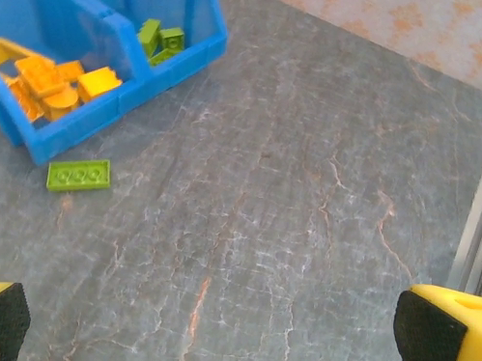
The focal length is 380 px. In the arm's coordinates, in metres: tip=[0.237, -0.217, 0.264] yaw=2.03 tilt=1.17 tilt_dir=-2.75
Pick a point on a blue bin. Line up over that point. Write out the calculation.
Blue bin: at (77, 3)
Going straight down, the gripper lands: below the image
Offset right in the image ≈ -0.138 m
Offset up in the image ≈ 0.394 m
Image right, in the arm's axes = (cos(yaw), sin(yaw)) = (cos(2.03), sin(2.03)) = (-0.443, 0.896)
Image up, in the arm's axes = (-sin(yaw), cos(yaw)) = (-0.896, -0.443)
Move = offset right × image right + offset up × image up = -0.138 × (-0.443, 0.896) + 0.394 × (-0.896, -0.443) = (-0.292, -0.298) m
New position = tip + move = (0.237, -0.217) + (-0.292, -0.298) = (-0.055, -0.515) m
Distance to move = √((-0.292)² + (-0.298)²) = 0.417 m
Lined up to begin with (within 0.02 m)? 0.417 ≥ 0.02, so no
